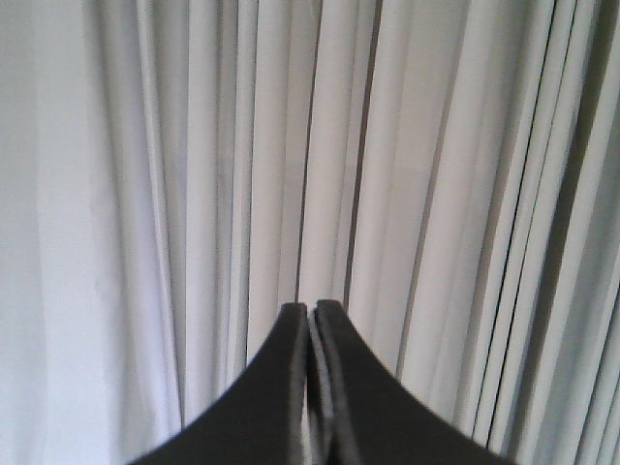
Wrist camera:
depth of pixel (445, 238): 96.1 cm
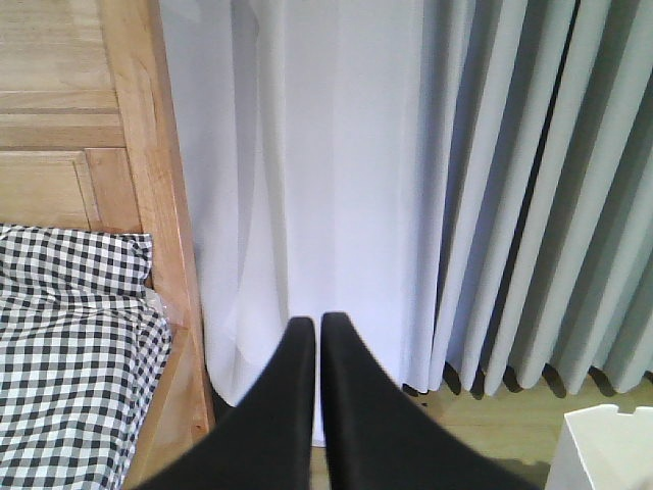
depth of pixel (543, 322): 117.2 cm
